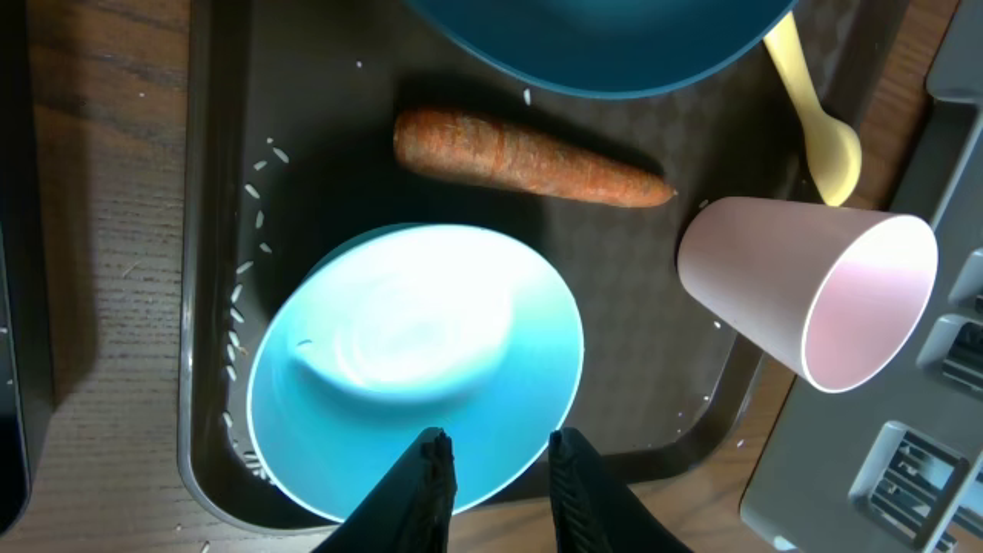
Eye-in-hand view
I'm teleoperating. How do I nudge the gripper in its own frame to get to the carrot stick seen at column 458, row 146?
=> Left: 1.2 cm / up: 3.7 cm / forward: 10.0 cm.
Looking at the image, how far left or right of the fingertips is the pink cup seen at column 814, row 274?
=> Right: 11.8 cm.
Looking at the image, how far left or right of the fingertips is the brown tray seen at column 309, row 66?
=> Left: 6.2 cm.
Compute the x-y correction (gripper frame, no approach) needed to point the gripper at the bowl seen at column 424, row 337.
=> Left: 3.0 cm / down: 4.6 cm.
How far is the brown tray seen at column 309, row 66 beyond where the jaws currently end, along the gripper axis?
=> ~11.0 cm.
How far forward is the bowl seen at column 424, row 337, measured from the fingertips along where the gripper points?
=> ~11.2 cm.
